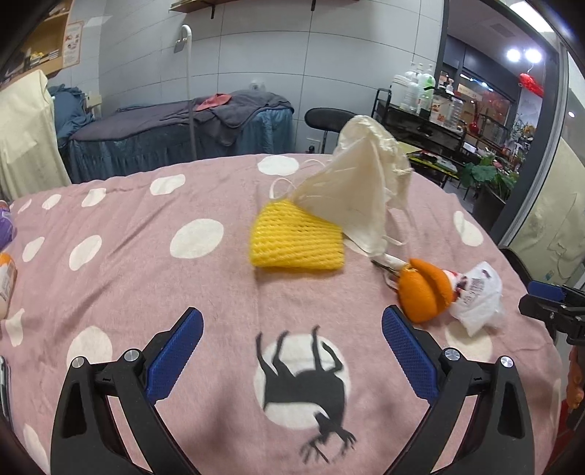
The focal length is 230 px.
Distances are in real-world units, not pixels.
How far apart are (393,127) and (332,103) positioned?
570mm

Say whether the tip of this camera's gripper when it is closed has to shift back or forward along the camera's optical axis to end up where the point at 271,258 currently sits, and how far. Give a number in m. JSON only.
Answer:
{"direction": "forward", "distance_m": 0.058}

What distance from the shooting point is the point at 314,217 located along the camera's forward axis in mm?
236

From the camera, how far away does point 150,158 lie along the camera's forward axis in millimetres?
808

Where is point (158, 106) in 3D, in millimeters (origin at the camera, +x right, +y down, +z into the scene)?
(-934, -963, 1125)

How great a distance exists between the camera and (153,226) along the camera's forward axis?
10.05 inches

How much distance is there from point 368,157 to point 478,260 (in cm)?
22.7

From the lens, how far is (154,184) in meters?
0.34

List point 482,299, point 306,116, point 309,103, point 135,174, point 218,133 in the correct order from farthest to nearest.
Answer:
1. point 309,103
2. point 306,116
3. point 218,133
4. point 135,174
5. point 482,299

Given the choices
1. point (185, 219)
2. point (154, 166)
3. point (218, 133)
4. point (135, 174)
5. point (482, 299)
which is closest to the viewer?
point (482, 299)

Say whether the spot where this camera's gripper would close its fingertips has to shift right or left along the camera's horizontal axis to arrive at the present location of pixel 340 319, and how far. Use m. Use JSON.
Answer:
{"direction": "right", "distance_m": 0.039}

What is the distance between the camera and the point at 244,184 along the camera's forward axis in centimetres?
31.8

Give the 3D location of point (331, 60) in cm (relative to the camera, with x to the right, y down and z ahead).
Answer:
(20.9, -103.7, 92.5)

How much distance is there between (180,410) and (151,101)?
2.11 meters

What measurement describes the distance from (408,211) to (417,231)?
0.04 metres

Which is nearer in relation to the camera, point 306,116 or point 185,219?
point 185,219

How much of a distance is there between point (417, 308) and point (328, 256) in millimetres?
106

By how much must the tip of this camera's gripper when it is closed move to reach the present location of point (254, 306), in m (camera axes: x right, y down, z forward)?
(-0.033, 0.016, 0.052)

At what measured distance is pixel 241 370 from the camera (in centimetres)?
14.2

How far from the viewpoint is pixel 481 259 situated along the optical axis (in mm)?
241

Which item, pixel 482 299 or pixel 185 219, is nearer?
pixel 482 299

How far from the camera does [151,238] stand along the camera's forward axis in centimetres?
23.9

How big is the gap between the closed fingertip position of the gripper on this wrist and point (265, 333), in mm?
53

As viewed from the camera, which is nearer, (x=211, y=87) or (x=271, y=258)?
(x=271, y=258)

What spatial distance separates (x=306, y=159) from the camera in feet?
1.26

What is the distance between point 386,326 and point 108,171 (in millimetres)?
1451

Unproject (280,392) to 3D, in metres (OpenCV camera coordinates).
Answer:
(-0.008, 0.097, 0.125)
